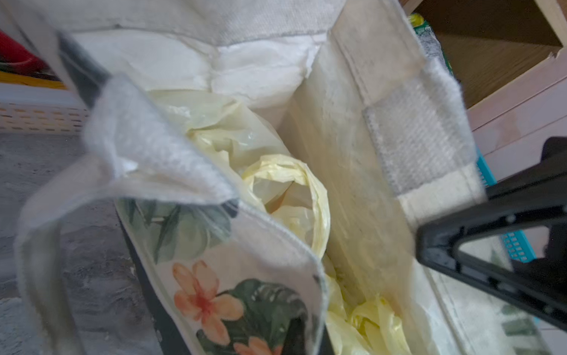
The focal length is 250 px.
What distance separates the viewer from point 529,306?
90 mm

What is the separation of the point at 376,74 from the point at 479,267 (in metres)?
0.086

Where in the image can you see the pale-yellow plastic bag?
[285, 183]

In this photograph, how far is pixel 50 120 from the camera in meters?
0.240

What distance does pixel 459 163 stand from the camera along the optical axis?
9.7cm

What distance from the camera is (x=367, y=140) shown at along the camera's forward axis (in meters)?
0.120

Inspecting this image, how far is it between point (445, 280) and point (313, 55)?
0.397 ft

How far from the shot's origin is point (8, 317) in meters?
0.213

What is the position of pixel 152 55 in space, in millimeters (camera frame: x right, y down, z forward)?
(-47, -41, 98)

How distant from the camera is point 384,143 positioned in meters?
0.110

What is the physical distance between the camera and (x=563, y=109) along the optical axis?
1.628 feet

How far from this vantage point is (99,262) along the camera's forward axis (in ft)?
0.829

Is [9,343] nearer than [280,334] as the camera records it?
No

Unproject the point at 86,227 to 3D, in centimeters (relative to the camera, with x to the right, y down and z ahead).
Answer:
(-18.7, 4.5, 26.0)

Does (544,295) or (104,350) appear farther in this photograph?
(104,350)

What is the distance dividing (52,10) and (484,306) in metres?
0.185

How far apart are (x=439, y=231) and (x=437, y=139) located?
35mm

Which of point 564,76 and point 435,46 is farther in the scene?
point 564,76
